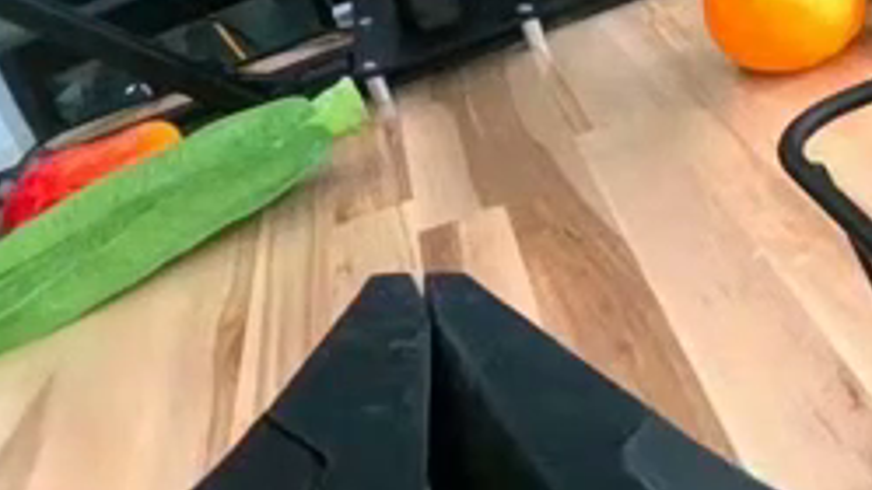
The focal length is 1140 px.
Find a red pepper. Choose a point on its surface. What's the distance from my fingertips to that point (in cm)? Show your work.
Where the fingertips would meet: at (436, 317), depth ≈ 10.9 cm
Red pepper: at (89, 159), depth ≈ 67.5 cm
Forward = object depth - fingertip depth = 67.5 - 10.9 = 56.6 cm
Right of the fingertips ≈ -15.2 cm
Down from the fingertips ≈ 0.3 cm
Distance = sqrt(forward^2 + right^2 + down^2) = sqrt(56.6^2 + (-15.2)^2 + 0.3^2) = 58.6 cm
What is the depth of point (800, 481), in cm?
32.4
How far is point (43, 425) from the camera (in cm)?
52.4
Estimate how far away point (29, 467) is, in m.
0.492
